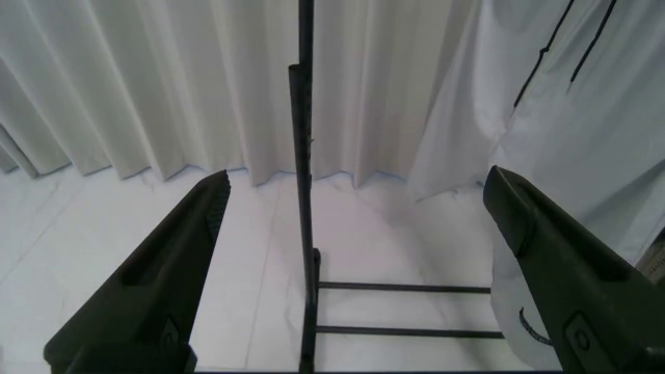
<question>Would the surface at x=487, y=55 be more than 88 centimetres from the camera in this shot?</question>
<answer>No</answer>
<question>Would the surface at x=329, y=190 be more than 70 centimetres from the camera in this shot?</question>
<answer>Yes</answer>
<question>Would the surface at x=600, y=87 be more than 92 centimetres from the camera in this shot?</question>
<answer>No</answer>
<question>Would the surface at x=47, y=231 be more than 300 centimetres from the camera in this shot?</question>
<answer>No</answer>
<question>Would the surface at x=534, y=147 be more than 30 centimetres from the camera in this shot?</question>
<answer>Yes</answer>
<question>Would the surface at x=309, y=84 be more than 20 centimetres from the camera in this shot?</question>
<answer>Yes</answer>
